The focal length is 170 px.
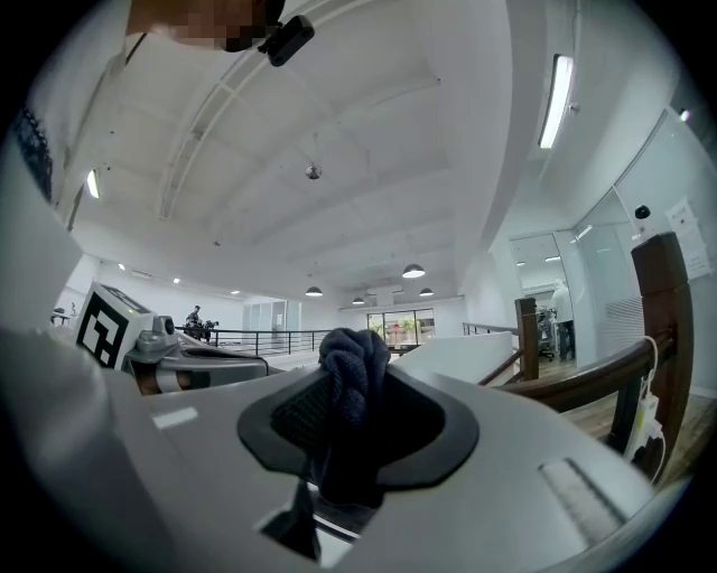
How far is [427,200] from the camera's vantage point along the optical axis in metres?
3.239

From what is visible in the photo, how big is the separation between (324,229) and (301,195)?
3.994ft

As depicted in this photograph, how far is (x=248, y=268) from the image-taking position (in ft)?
14.637

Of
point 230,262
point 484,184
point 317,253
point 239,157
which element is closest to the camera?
point 484,184

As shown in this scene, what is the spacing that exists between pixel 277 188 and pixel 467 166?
3112 mm

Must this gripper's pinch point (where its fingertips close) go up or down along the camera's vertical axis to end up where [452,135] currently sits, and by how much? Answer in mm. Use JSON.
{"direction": "up", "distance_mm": 1939}

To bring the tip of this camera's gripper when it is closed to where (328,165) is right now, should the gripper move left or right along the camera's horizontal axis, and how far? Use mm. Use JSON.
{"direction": "left", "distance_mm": 543}

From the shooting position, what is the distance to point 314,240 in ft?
14.901

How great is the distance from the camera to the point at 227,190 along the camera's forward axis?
8.388 ft

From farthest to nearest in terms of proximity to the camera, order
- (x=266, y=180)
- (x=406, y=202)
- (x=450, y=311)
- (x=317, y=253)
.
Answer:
1. (x=450, y=311)
2. (x=317, y=253)
3. (x=406, y=202)
4. (x=266, y=180)

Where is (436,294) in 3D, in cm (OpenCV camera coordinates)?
(288.2, 51.7, 624.7)

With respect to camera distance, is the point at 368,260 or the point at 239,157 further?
the point at 368,260

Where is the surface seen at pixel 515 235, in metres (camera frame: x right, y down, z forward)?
(2.556, -0.767, 2.187)

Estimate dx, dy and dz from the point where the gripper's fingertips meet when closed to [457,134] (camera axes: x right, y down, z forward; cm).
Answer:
(109.9, -173.7, 130.7)

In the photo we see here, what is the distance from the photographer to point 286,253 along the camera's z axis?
5.179 m

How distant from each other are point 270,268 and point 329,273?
7.661ft

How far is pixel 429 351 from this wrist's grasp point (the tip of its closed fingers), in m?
1.783

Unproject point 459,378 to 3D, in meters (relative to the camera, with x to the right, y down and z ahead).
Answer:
(0.956, 0.954, 1.387)

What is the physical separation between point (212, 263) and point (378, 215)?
4.477 meters

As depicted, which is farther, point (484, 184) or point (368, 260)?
point (368, 260)

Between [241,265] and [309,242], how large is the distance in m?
2.146

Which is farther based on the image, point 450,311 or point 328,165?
point 450,311

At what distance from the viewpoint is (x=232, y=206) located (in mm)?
2971

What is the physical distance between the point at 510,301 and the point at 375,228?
3.278 metres

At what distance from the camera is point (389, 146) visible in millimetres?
2146

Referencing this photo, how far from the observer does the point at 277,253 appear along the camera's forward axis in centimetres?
513.0

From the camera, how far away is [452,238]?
4.595 meters
